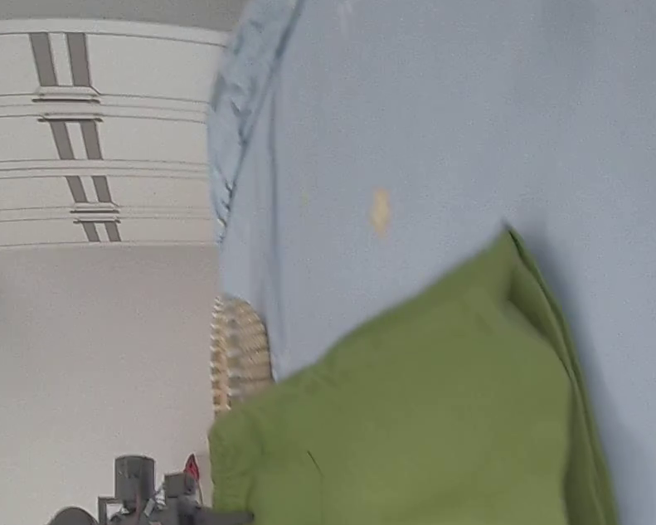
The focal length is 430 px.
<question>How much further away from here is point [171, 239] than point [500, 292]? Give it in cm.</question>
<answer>249.7 centimetres</answer>
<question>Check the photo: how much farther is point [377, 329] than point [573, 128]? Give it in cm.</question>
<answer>13.7 centimetres</answer>
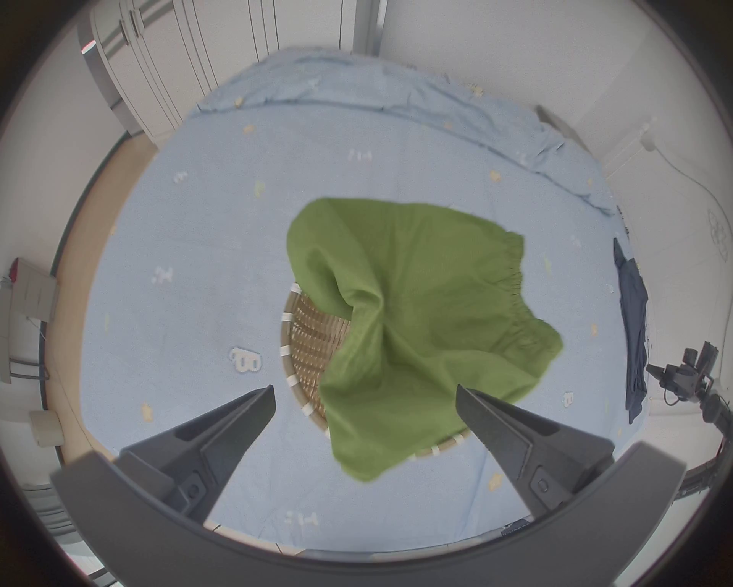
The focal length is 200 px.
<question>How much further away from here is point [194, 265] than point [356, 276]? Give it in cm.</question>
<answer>11.9 centimetres</answer>
